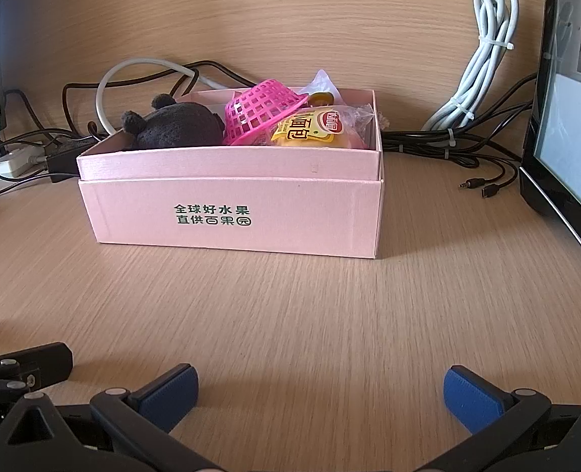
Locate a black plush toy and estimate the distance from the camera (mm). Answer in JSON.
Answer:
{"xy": [178, 126], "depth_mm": 255}

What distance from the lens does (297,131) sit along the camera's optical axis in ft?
0.737

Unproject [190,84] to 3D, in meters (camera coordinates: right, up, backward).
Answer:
(-0.110, 0.166, -0.372)

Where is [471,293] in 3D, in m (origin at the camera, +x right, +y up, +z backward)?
(0.099, -0.030, -0.185)

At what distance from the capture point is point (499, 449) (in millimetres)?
54

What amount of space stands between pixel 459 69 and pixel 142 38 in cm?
36.1

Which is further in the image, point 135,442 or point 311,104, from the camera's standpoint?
point 311,104

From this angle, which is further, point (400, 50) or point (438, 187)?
point (400, 50)

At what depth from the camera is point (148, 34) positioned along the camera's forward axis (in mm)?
374

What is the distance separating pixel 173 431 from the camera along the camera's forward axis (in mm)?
126

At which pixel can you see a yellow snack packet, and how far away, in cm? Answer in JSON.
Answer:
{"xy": [310, 129], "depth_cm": 22.4}

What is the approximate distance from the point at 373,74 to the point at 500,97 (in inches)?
5.38

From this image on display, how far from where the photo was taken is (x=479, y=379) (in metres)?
0.101

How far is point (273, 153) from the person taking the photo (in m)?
0.190

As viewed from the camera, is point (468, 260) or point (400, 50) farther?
point (400, 50)

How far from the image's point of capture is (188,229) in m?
0.226

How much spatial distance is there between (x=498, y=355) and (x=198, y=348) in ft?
0.464

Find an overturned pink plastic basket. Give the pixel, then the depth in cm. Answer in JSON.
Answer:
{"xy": [260, 110], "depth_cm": 27.1}

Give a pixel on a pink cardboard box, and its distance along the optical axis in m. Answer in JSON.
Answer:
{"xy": [234, 212], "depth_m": 0.212}

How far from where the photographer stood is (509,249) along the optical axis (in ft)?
0.722

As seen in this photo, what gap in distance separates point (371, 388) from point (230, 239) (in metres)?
0.124
